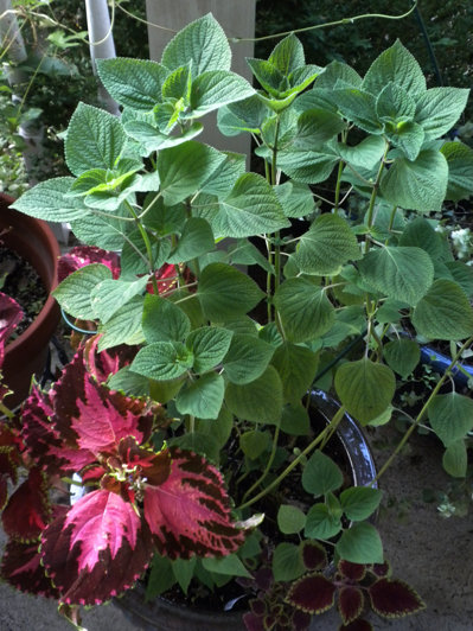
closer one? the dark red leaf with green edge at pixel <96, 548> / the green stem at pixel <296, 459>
the dark red leaf with green edge
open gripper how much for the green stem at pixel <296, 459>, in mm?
9 millimetres
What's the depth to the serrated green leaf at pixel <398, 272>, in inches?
46.0 inches
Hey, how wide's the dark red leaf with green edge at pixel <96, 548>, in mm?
109 millimetres
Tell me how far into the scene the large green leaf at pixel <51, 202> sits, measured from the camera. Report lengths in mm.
1171 millimetres
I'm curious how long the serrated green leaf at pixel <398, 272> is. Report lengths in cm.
8.3 centimetres
